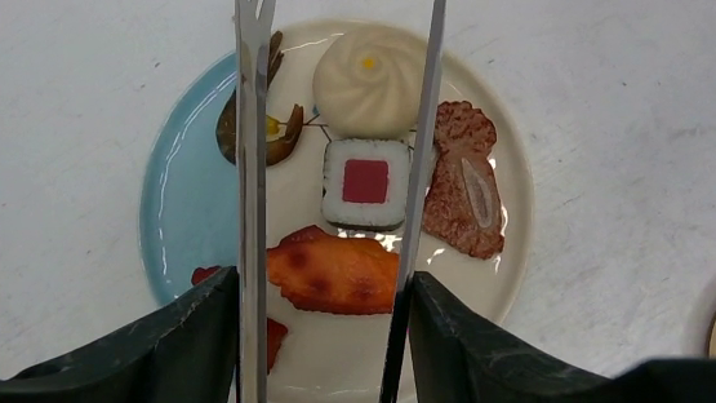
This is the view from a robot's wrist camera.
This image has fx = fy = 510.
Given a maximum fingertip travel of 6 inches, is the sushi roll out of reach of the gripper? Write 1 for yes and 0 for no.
0
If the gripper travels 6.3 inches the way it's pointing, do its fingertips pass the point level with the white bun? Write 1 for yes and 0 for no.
1
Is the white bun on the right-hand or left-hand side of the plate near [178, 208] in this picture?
Right.
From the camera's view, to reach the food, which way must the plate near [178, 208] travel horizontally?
Right.
